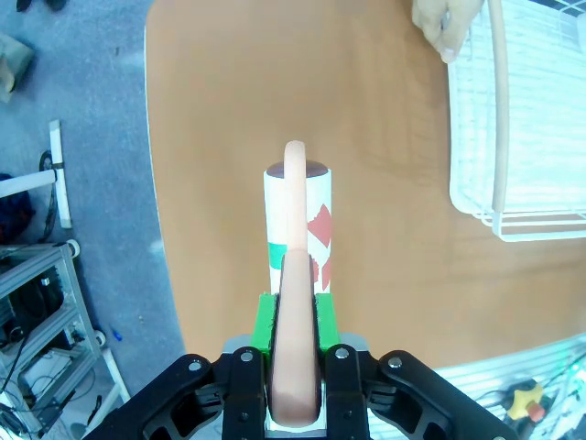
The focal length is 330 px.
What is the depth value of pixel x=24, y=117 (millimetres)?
1231
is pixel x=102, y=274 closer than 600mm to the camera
no
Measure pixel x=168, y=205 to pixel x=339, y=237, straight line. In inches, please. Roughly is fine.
9
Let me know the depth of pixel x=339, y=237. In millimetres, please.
439
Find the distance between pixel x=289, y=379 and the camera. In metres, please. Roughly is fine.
0.11
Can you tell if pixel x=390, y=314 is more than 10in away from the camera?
yes
